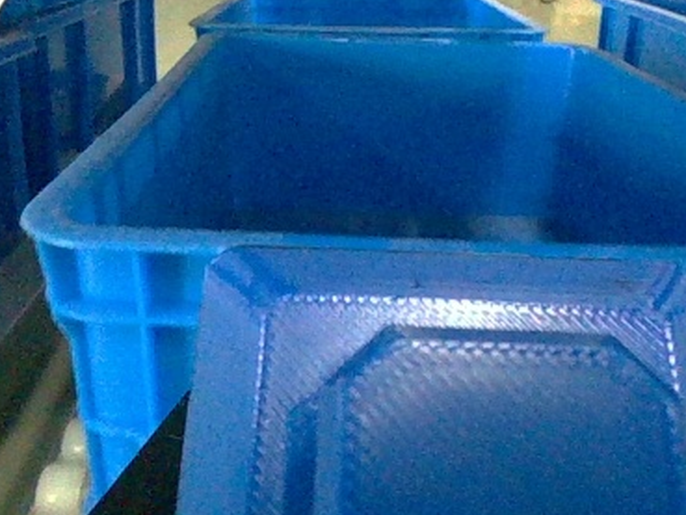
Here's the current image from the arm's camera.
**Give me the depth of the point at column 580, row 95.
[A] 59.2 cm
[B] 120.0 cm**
A

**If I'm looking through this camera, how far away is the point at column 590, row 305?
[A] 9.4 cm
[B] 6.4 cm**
B

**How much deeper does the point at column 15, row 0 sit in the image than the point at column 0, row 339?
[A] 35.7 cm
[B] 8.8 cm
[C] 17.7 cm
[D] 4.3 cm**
C

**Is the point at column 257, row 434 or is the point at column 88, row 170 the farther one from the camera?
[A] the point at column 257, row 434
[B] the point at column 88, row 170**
B

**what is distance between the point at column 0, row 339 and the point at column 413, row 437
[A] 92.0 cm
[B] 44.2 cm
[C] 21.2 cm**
B

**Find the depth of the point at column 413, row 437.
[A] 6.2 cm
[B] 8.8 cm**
A

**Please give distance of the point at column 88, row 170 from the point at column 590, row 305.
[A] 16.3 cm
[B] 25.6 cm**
B

